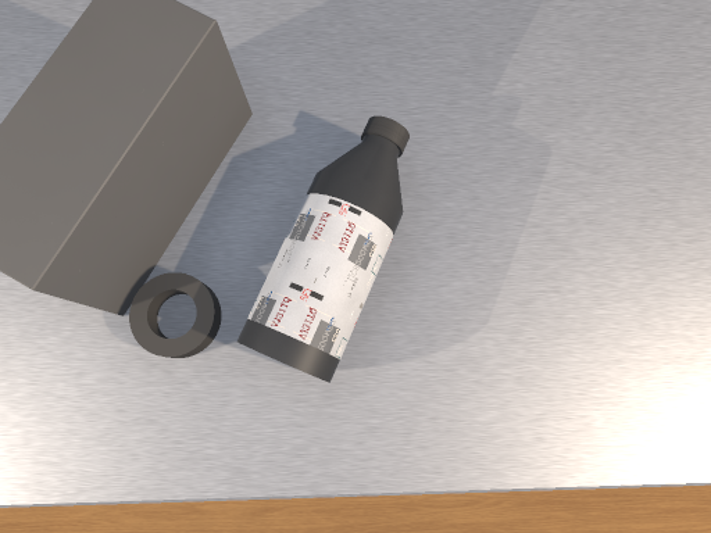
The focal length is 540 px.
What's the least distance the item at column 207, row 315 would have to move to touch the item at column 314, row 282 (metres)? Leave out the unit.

0.024

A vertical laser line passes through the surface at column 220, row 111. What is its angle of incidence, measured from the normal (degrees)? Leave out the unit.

90

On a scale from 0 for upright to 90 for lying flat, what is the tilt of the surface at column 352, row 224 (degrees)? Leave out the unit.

76

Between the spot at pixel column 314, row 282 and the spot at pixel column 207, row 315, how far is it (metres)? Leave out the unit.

0.085

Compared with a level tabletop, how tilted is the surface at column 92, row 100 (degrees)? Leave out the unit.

0

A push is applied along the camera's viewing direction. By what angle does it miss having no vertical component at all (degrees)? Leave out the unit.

78

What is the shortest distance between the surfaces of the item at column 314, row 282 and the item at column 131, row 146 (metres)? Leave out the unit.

0.073

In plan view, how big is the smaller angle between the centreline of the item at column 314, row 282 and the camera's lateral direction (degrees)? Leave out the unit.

67

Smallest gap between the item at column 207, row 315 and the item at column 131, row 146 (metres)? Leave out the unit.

0.007

